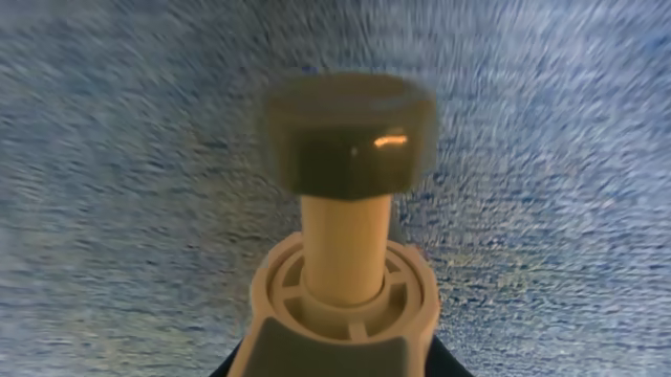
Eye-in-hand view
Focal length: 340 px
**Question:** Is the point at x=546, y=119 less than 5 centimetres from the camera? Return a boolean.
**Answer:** false

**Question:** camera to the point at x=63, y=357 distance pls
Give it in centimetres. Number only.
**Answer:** 14.0

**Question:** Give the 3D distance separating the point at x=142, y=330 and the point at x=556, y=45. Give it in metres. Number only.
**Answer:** 0.164

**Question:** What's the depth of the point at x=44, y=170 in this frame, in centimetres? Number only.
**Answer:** 10.8

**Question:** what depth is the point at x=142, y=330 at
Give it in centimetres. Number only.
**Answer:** 13.1

